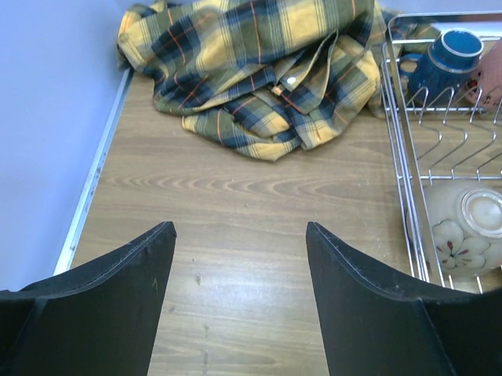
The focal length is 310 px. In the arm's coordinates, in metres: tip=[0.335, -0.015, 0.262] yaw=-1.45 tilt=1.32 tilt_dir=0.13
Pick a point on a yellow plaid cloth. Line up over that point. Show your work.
Yellow plaid cloth: at (267, 77)
Where the gripper would land: (256, 295)
Offset right in the image ≈ 0.022 m
Offset up in the image ≈ 0.295 m
Image right, in the arm's axes = (cos(yaw), sin(yaw)) = (cos(-1.45), sin(-1.45)) = (0.121, -0.993)
Image up, in the arm's axes = (-sin(yaw), cos(yaw)) = (0.993, 0.121)
Move = offset right * image right + offset up * image up = 0.022 * (0.121, -0.993) + 0.295 * (0.993, 0.121) = (0.296, 0.014) m
Goal = tip + move = (0.335, -0.015) + (0.296, 0.014) = (0.631, -0.001) m
Length of the move = sqrt(0.296^2 + 0.014^2) = 0.296 m
Lined up before moving (within 0.02 m)? 0.296 >= 0.02, so no
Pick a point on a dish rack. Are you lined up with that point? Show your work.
Dish rack: at (449, 142)
Where the gripper would land: (256, 295)
Offset right in the image ≈ 0.281 m
Offset up in the image ≈ 0.205 m
Image right, in the arm's axes = (cos(yaw), sin(yaw)) = (cos(-1.45), sin(-1.45)) = (0.121, -0.993)
Image up, in the arm's axes = (-sin(yaw), cos(yaw)) = (0.993, 0.121)
Move = offset right * image right + offset up * image up = 0.281 * (0.121, -0.993) + 0.205 * (0.993, 0.121) = (0.238, -0.254) m
Goal = tip + move = (0.335, -0.015) + (0.238, -0.254) = (0.573, -0.269) m
Length of the move = sqrt(0.238^2 + (-0.254)^2) = 0.348 m
Lined up (within 0.02 m)? 0.348 >= 0.02, so no
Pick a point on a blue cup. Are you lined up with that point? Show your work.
Blue cup: at (445, 66)
Where the gripper would land: (256, 295)
Offset right in the image ≈ 0.240 m
Offset up in the image ≈ 0.253 m
Image right, in the arm's axes = (cos(yaw), sin(yaw)) = (cos(-1.45), sin(-1.45)) = (0.121, -0.993)
Image up, in the arm's axes = (-sin(yaw), cos(yaw)) = (0.993, 0.121)
Move = offset right * image right + offset up * image up = 0.240 * (0.121, -0.993) + 0.253 * (0.993, 0.121) = (0.280, -0.208) m
Goal = tip + move = (0.335, -0.015) + (0.280, -0.208) = (0.615, -0.223) m
Length of the move = sqrt(0.280^2 + (-0.208)^2) = 0.349 m
Lined up (within 0.02 m)? 0.349 >= 0.02, so no
